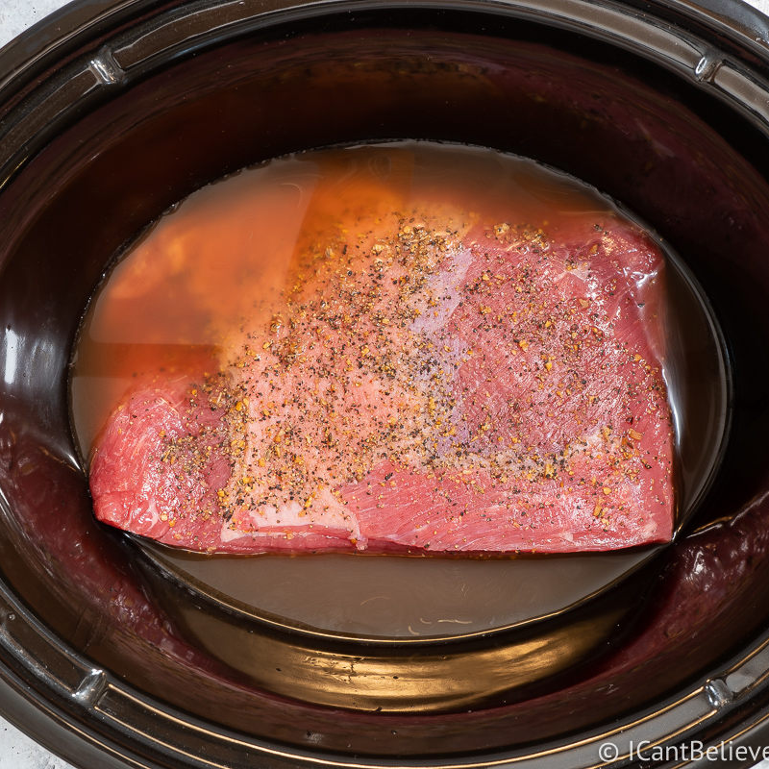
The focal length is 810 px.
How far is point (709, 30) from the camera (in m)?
0.227
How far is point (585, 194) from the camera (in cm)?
30.6
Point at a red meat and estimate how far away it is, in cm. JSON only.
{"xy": [418, 401], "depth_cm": 29.3}
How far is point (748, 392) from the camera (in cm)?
30.1
